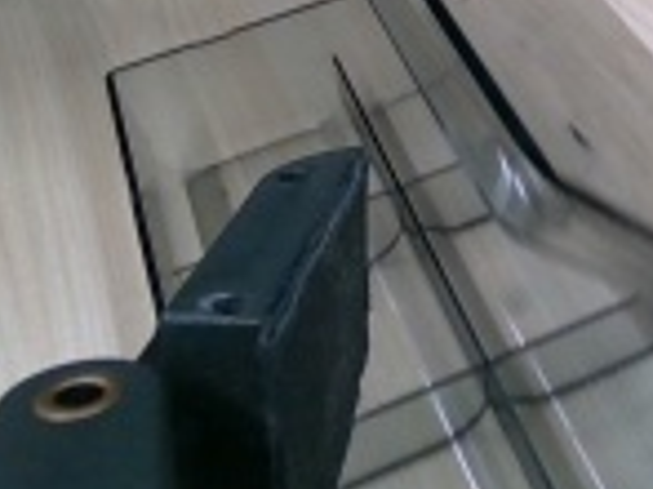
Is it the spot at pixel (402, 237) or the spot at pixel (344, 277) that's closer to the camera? The closer one is the spot at pixel (344, 277).
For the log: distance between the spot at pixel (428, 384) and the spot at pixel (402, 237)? About 0.048 metres apart.
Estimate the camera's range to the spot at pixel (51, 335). It's 0.280 metres away.
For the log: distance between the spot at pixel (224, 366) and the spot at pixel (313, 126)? It comes to 0.241 metres.
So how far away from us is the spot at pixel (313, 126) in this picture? It's 0.309 metres away.
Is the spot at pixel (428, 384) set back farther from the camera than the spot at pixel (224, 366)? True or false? true
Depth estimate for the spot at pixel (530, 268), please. Around 0.255 metres.
